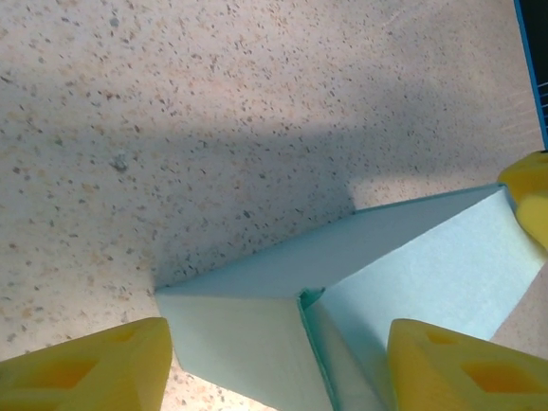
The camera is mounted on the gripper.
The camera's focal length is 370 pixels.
(1) From the camera's point of view, which is nearer: the point at (53, 222) or the point at (424, 186)?
Solution: I'd say the point at (53, 222).
(2) From the camera's point of view, which is nearer: the point at (17, 150) or the point at (383, 277)?
Solution: I'd say the point at (383, 277).
(3) From the camera's point of view, which is nearer: the point at (203, 86) or the point at (55, 24)?
Solution: I'd say the point at (55, 24).
(4) Measure the straight-line distance from the point at (130, 7) to the point at (203, 86). Round it.
Solution: It comes to 5 centimetres.
(5) what's the real distance the point at (424, 186) to the point at (383, 277)
Round it.
Solution: 24 centimetres or so.
(6) Length of the straight line joining the point at (53, 222) and the point at (17, 150)? Round it.
Solution: Roughly 3 centimetres.
